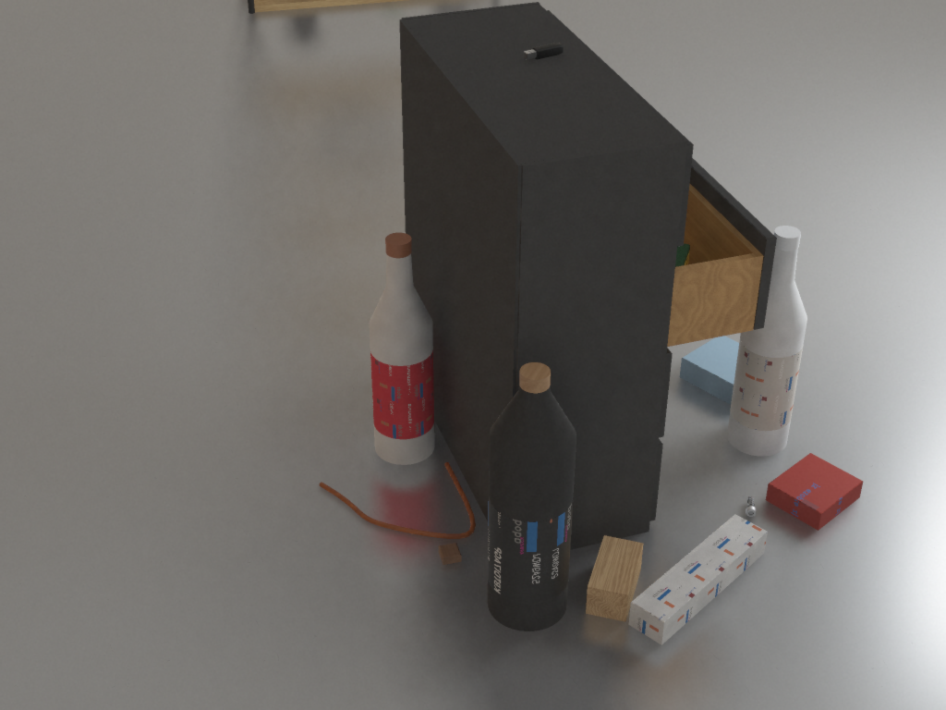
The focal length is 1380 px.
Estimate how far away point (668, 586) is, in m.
1.493
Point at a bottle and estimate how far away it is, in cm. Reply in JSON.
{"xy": [402, 362], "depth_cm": 163.4}
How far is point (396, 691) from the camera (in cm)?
141.5
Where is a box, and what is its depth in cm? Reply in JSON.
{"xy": [697, 579], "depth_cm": 150.3}
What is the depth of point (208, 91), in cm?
267.3
